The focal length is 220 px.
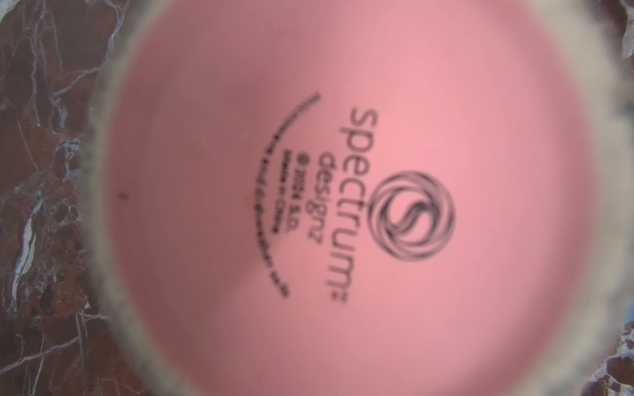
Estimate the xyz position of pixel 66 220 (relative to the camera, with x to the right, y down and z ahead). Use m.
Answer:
(-0.275, 0.025, 0.245)

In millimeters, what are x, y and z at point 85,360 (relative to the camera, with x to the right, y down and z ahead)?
(-252, 167, 242)

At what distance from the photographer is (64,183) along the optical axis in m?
0.24

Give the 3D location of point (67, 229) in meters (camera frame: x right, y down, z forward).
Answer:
(-0.273, 0.034, 0.245)

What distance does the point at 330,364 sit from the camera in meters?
0.07

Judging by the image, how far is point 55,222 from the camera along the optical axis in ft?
0.81

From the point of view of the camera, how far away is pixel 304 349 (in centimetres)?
7.1

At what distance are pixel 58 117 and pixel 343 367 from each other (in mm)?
370

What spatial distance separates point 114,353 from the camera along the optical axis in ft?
0.78

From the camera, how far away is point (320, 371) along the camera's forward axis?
63mm

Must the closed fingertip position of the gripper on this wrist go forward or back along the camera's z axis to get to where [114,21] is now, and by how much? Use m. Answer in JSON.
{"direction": "forward", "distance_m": 0.146}

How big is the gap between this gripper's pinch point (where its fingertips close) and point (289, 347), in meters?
0.03

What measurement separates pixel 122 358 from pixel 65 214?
16.0cm

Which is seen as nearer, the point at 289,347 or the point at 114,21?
the point at 289,347

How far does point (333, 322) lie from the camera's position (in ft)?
0.20

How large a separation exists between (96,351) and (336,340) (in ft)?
1.06

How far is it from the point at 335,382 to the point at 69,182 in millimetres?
339

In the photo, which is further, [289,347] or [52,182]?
[52,182]

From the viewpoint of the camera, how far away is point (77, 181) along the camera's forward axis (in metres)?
0.24

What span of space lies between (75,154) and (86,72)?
0.279 ft

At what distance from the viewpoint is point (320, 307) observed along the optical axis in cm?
6.3

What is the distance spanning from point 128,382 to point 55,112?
11.32 inches

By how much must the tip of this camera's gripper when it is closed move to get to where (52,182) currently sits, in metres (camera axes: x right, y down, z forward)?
(-0.292, -0.066, 0.153)
